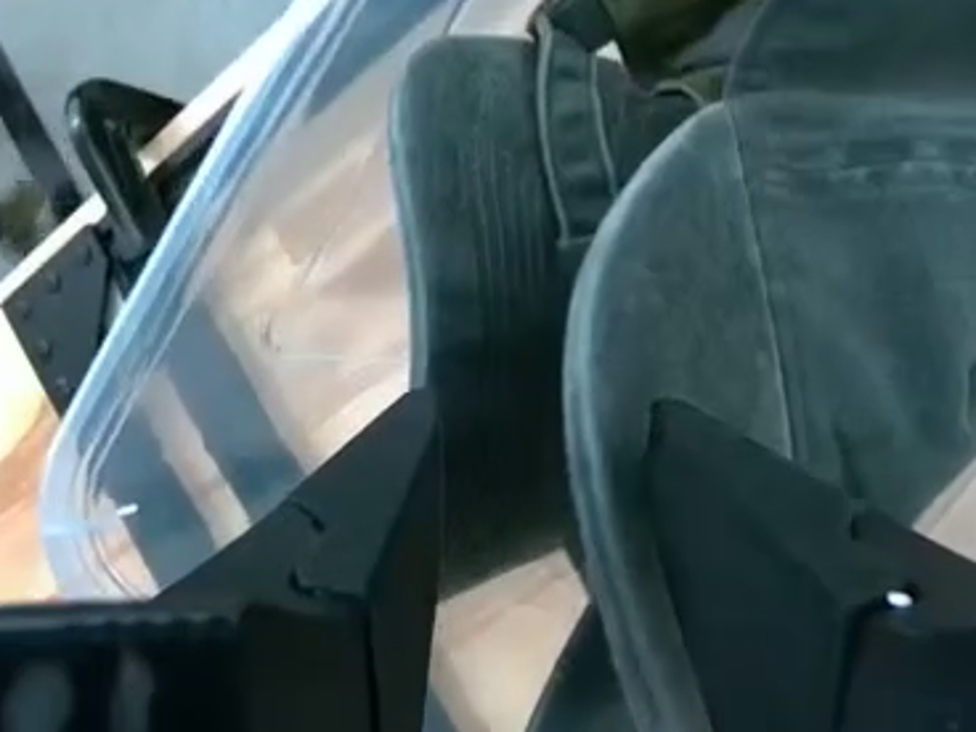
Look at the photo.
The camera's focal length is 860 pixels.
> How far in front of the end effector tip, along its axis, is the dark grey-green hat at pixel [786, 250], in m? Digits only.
0.048
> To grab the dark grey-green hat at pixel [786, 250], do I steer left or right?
right
